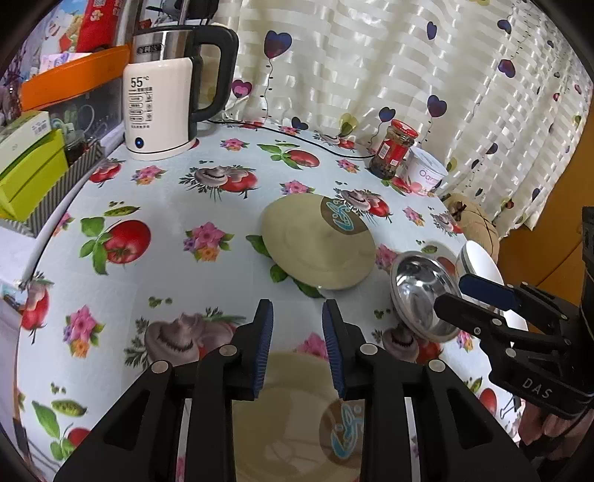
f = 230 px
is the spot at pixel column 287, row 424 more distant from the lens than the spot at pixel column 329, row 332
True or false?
true
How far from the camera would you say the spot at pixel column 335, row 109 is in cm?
about 46.6 centimeters
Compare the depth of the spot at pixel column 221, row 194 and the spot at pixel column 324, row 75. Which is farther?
the spot at pixel column 324, row 75
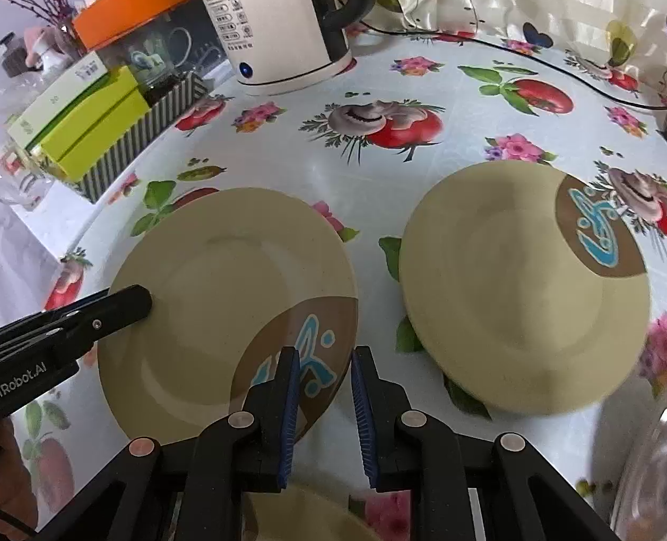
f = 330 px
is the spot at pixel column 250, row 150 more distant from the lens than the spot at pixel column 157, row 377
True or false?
true
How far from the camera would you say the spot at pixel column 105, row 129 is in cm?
about 30.5 centimeters
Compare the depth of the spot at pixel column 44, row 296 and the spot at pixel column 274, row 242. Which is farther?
the spot at pixel column 44, row 296
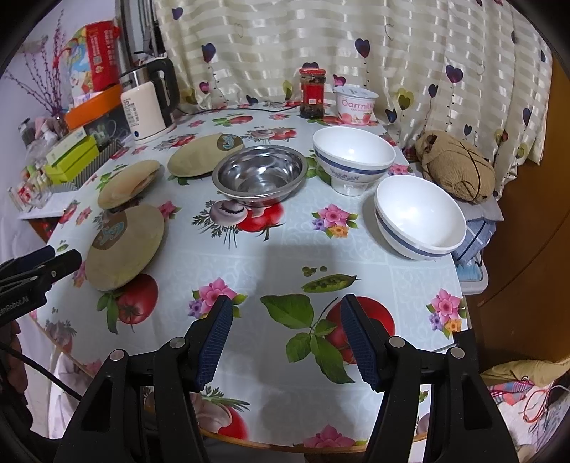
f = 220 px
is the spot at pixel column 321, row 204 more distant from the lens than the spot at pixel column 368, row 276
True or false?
true
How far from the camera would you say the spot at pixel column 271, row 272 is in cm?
about 22.2 centimeters
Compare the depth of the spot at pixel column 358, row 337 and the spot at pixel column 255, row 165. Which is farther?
the spot at pixel column 255, row 165
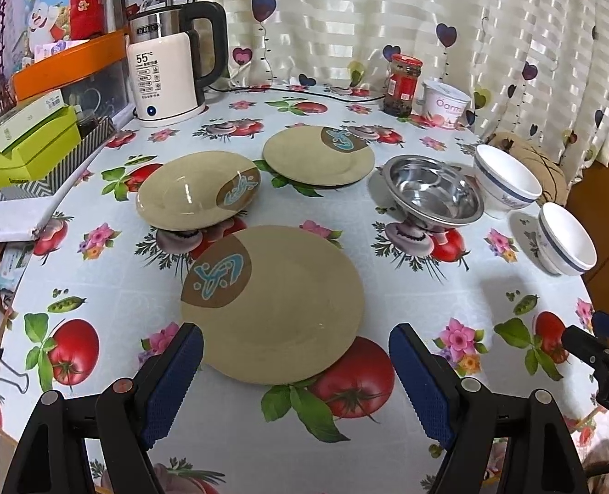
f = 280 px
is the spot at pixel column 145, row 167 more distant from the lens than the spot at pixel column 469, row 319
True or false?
true
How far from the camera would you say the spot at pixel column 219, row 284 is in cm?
about 23.1 centimeters
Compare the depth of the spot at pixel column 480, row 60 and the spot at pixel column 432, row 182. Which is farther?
the spot at pixel column 480, row 60
